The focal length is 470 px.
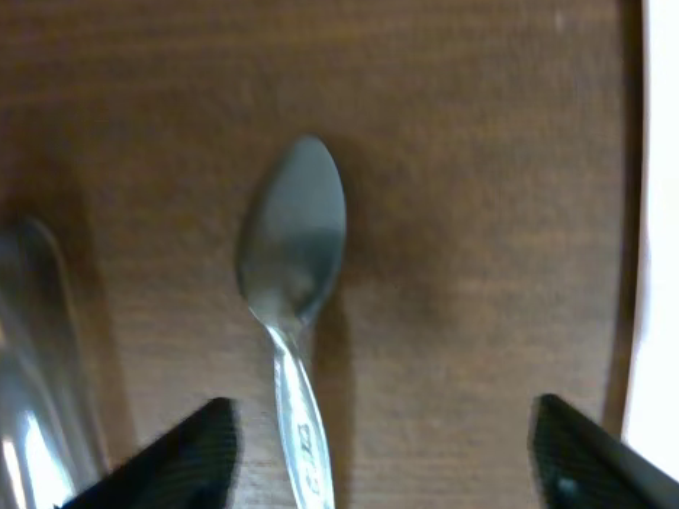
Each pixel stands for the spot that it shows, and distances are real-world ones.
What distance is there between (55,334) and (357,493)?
0.316 feet

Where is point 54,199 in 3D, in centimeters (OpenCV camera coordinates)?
(-7.7, -1.5, 13.6)

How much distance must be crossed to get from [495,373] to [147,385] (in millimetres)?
98

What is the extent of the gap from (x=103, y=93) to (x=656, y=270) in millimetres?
144

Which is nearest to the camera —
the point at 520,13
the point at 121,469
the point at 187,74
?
the point at 121,469

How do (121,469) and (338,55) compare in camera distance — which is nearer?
(121,469)

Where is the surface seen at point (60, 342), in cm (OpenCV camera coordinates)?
(-7.9, 2.5, 14.2)

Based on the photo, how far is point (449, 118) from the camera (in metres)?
0.108

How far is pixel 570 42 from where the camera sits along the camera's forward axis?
0.099 meters

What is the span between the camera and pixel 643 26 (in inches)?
3.73

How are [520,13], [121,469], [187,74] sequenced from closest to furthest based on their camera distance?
[121,469], [520,13], [187,74]

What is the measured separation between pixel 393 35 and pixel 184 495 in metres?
0.101

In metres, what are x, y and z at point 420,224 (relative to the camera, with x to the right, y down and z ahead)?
(0.020, -0.007, 0.114)

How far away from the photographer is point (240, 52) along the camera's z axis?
4.61 inches

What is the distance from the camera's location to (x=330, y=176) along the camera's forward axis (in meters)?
0.117

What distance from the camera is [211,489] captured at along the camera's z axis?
8.5 cm

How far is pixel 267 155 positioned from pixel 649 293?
9.8cm

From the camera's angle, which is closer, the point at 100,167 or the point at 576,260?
the point at 576,260

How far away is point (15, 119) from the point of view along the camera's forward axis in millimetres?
134

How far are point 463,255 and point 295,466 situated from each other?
7.6 centimetres

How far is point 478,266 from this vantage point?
0.113 metres

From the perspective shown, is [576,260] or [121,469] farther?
[576,260]

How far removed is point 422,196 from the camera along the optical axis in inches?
4.45
